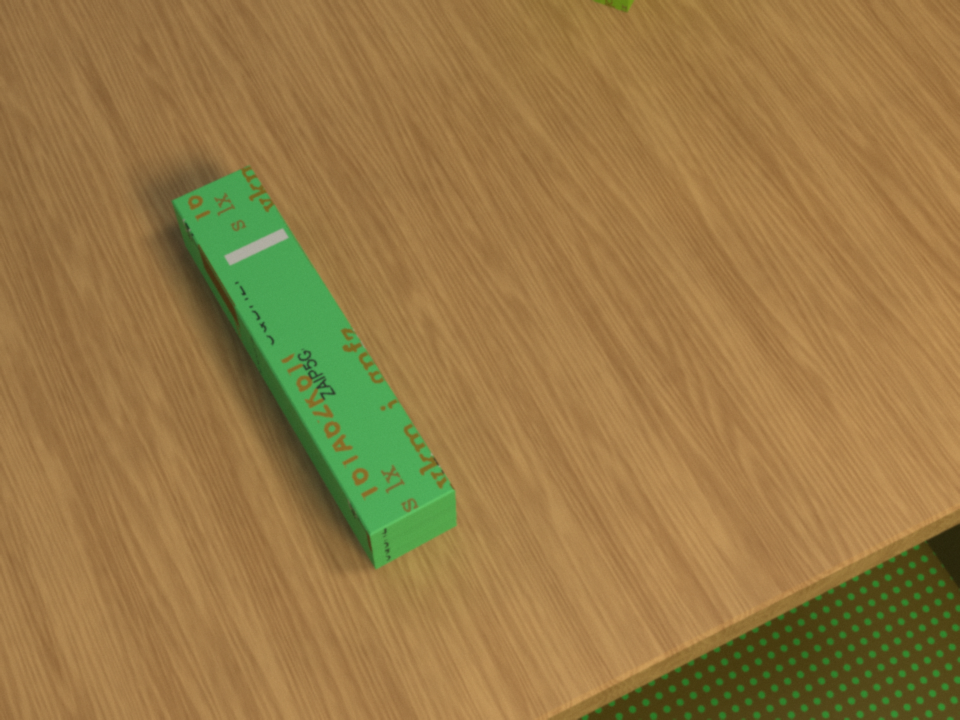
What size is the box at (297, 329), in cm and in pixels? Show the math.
Physical span ≈ 20.0 cm
Edges: (211, 182), (423, 543)
Span in the image = √((423 − 211)² + (543 − 182)²) = 419 px
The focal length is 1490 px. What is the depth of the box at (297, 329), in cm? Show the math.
Depth = focal length × physical span / span in the image = 1490 × 20.0 / 419 = 71.1 cm
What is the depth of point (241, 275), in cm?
68.2
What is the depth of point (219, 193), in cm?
70.4
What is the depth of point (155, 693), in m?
0.628
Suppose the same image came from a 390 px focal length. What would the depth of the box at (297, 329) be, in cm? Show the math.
Depth = focal length × physical span / span in the image = 390 × 20.0 / 419 = 18.6 cm
